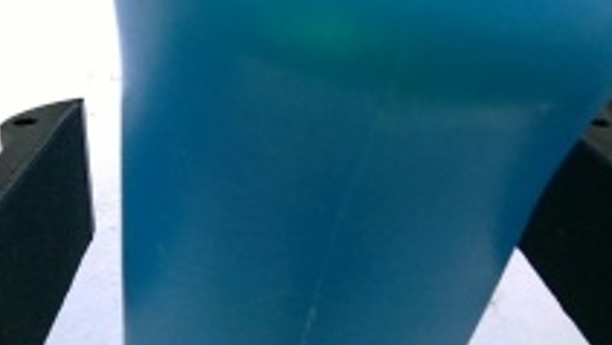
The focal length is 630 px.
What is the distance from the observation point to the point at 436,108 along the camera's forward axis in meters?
0.053

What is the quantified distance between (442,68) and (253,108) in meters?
0.016

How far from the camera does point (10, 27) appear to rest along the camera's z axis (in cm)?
29.0

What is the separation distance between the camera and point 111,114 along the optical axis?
0.258 metres

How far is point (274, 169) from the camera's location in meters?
0.058

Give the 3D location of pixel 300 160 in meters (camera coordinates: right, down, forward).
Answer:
(-0.001, -0.001, 0.057)

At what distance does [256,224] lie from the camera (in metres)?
0.063

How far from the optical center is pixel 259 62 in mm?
51

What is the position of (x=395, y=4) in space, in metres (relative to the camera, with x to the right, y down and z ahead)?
(0.007, -0.013, 0.047)

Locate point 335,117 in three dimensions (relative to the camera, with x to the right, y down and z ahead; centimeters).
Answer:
(0.2, -0.5, 5.3)

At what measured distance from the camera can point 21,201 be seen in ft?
0.256

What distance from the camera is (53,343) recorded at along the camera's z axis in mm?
181

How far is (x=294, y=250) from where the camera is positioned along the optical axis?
0.064 metres
